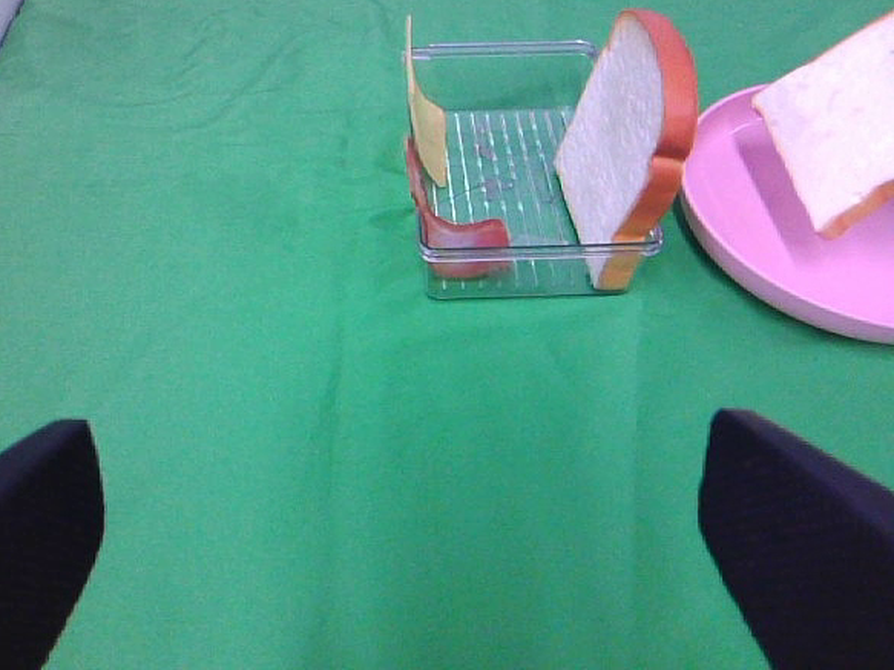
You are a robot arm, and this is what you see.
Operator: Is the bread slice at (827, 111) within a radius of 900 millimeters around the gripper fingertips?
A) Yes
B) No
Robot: A
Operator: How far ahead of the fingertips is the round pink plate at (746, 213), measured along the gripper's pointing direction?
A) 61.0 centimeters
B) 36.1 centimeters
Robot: B
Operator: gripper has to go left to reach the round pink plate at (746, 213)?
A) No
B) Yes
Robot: A
